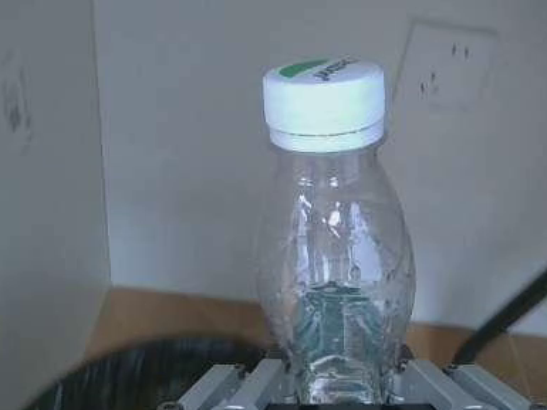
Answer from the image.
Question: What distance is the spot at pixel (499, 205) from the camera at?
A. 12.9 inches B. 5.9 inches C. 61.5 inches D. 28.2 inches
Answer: D. 28.2 inches

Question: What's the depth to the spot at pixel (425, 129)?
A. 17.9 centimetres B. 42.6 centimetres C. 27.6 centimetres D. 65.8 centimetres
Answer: D. 65.8 centimetres

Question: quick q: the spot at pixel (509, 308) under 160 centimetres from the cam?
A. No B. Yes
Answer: B. Yes

